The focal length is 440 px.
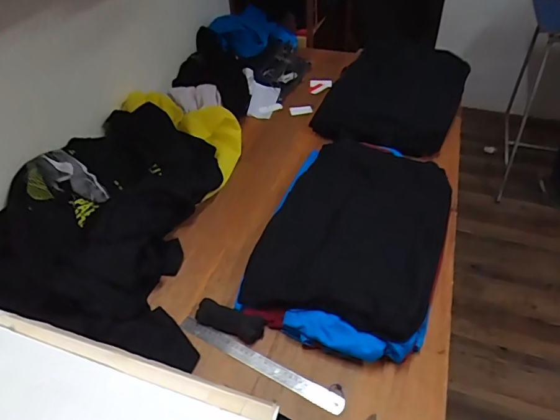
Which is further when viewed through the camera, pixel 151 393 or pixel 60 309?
pixel 60 309

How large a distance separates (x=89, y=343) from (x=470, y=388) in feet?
4.43

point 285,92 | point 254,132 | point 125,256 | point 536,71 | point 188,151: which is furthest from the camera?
point 536,71

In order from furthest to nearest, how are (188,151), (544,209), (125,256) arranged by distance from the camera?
1. (544,209)
2. (188,151)
3. (125,256)

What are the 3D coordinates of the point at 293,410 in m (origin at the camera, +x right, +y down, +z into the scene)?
(0.021, 0.322, 0.714)

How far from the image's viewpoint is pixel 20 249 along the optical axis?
79.6 centimetres

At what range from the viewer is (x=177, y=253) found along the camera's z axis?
3.068 ft

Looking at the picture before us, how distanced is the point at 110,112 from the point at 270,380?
785mm

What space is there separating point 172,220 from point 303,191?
31.7 cm

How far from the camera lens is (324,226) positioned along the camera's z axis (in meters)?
1.03

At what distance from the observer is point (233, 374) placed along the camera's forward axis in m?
0.76

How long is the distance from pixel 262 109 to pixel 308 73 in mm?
216

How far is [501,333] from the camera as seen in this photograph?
5.504ft

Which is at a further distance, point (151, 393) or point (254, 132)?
point (254, 132)

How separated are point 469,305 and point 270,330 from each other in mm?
1272

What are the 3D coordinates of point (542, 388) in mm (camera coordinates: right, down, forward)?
(909, 616, 1539)

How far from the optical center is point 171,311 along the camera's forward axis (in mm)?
865

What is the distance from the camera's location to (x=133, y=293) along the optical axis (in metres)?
0.83

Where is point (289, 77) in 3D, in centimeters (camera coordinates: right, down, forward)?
(2.9, -42.8, 144.3)

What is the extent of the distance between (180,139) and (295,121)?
0.39 metres

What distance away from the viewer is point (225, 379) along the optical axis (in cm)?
76.0

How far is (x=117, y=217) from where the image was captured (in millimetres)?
866

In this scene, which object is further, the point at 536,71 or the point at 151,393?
the point at 536,71
